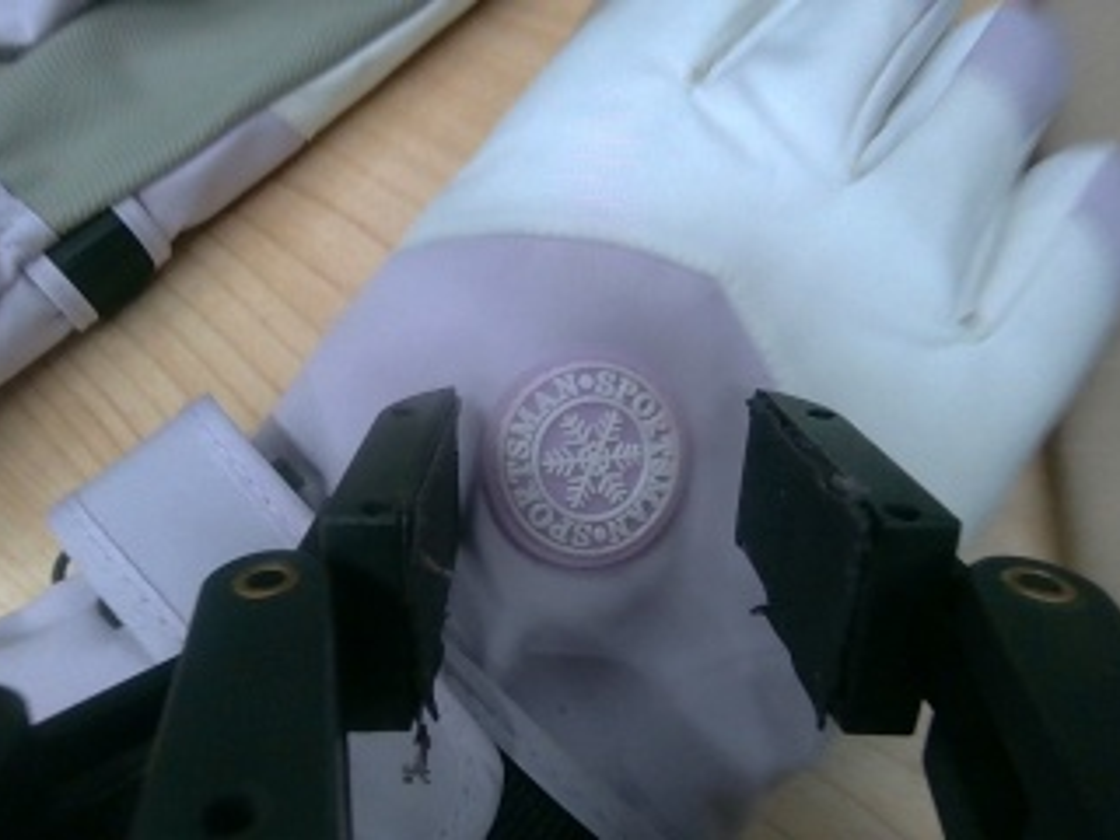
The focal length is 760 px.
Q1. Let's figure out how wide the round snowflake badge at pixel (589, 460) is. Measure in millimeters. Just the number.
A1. 23

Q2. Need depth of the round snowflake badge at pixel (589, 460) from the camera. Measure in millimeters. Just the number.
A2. 93

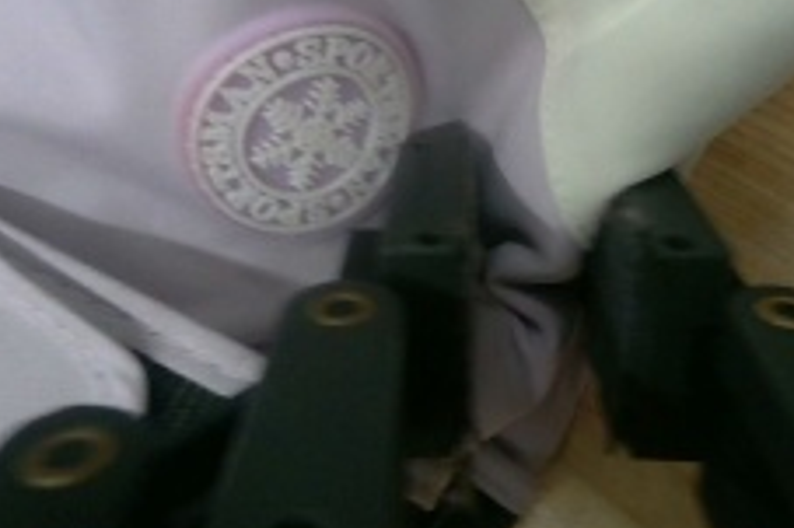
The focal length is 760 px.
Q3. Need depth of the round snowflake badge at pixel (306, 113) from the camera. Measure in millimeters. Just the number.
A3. 82

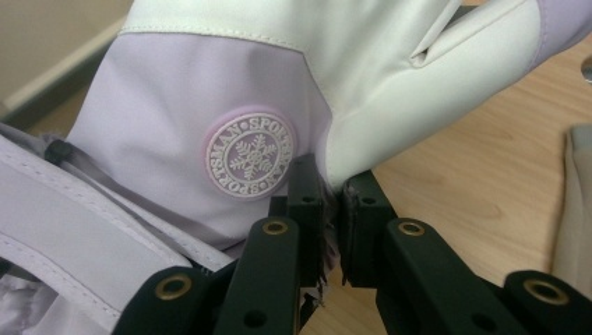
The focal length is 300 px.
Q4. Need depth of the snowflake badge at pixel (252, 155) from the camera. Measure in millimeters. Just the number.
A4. 87

